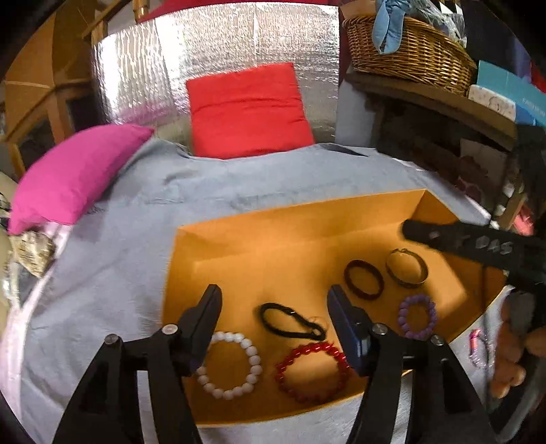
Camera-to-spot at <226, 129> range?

Approx. 0.582 metres

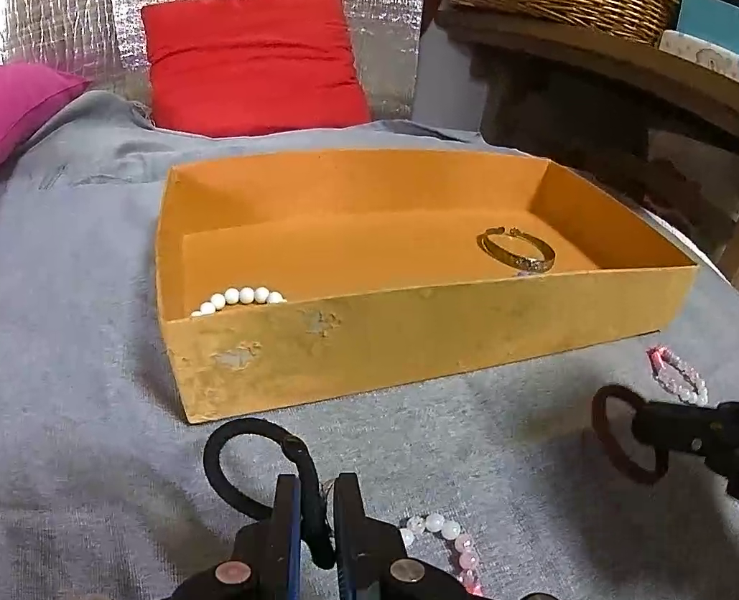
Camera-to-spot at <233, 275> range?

Approx. 0.286 metres

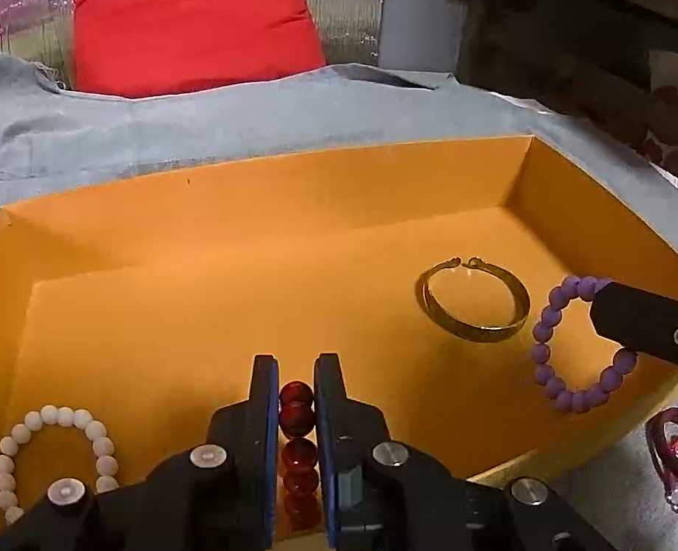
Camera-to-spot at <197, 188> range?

Approx. 0.243 metres

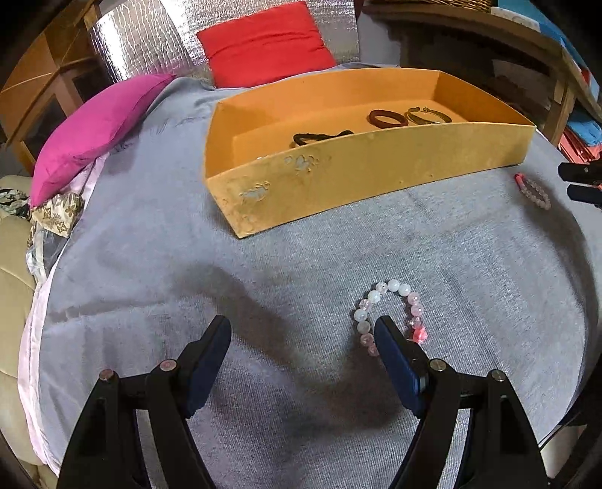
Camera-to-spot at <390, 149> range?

Approx. 0.140 metres

